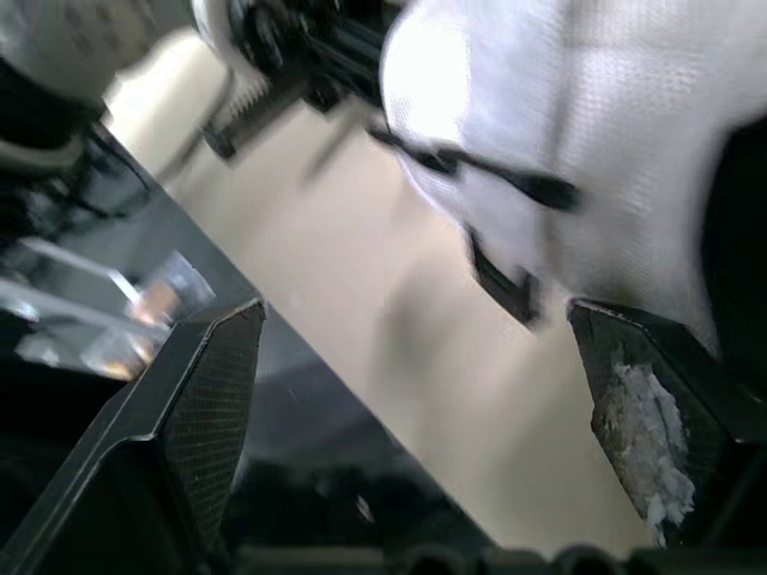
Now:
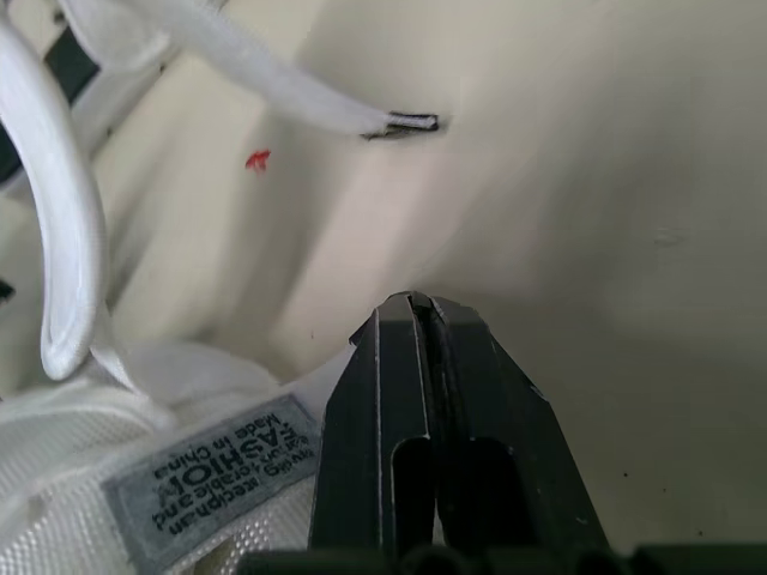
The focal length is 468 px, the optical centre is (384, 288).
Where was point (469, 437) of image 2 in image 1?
on the gripper
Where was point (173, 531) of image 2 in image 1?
out of view
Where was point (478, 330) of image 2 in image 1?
on the gripper
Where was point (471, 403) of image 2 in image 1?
on the gripper
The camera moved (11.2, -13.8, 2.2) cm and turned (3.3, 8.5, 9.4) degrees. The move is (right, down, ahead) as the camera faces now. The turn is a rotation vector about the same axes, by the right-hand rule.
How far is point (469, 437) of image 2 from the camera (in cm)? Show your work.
In image 1: it moves with the camera, so can't triangulate
Depth ≈ 6.0 cm
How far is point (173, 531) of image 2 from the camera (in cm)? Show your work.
In image 1: out of view, so can't triangulate
Depth ≈ 6.8 cm
